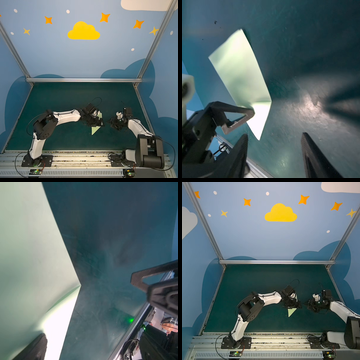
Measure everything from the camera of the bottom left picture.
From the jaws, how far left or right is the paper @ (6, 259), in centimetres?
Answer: Probably 5.9 cm to the left.
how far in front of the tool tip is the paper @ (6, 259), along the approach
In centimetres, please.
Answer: 0.5 cm more.
